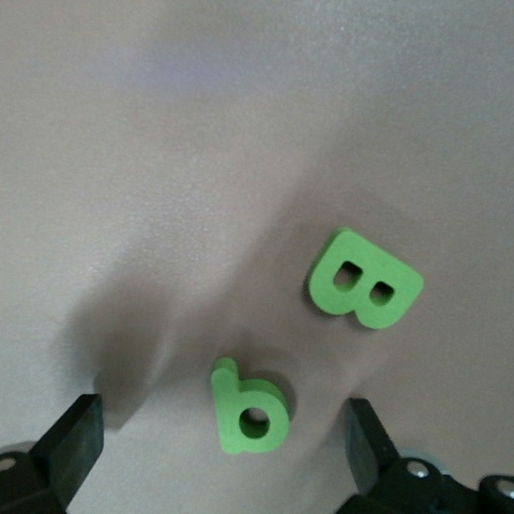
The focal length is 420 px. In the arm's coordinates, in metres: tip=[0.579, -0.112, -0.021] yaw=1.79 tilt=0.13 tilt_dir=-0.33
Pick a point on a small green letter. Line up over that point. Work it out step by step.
Small green letter: at (237, 395)
Where the gripper would land: (224, 418)
Error right in the picture ≈ 0.008 m
Error up in the picture ≈ 0.023 m
Picture right, in the arm's axes = (cos(yaw), sin(yaw)) = (cos(1.79), sin(1.79)) = (-0.217, 0.976)
Picture up, in the arm's axes = (-sin(yaw), cos(yaw)) = (-0.976, -0.217)
Move = error right × picture right + error up × picture up = 0.008 × (-0.217, 0.976) + 0.023 × (-0.976, -0.217) = (-0.024, 0.003) m
Goal = tip + move = (0.579, -0.112) + (-0.024, 0.003) = (0.555, -0.109) m
Length of the move = √((-0.024)² + 0.003²) = 0.024 m
Lined up before the move (within 0.02 m)? 0.024 ≥ 0.02, so no
